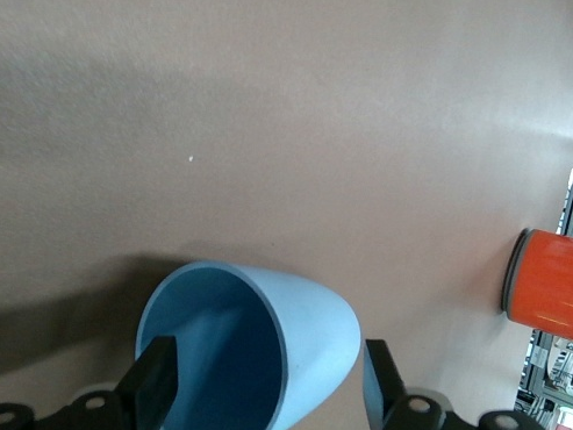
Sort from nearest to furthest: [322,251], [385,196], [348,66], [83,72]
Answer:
[83,72], [348,66], [322,251], [385,196]

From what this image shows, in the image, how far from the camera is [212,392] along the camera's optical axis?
20.1cm

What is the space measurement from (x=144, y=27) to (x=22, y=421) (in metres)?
0.134

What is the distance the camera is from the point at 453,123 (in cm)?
42.8

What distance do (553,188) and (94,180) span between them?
3.325 feet

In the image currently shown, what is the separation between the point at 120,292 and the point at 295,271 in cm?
11.9

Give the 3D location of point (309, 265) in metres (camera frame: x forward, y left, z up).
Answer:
(0.289, -0.015, -0.032)

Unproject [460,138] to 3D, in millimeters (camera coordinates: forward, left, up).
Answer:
(454, -179, 78)

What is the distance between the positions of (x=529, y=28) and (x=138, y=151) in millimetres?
575

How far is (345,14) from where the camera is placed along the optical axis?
260mm

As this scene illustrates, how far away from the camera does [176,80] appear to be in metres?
0.183

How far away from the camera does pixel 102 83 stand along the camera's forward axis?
0.528 feet

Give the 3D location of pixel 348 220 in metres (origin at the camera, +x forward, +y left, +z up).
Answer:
(0.314, -0.043, -0.004)

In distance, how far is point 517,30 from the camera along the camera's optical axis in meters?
0.526

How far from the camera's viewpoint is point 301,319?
0.565 feet

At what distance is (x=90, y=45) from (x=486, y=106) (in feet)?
1.483

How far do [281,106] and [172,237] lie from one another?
0.090 m

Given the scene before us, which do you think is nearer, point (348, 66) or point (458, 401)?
point (348, 66)

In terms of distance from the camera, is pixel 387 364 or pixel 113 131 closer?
pixel 387 364

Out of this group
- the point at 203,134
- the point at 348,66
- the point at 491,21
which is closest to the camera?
the point at 203,134

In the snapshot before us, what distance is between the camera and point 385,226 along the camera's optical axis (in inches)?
14.19

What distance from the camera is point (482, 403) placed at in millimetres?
844

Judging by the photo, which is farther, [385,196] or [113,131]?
[385,196]
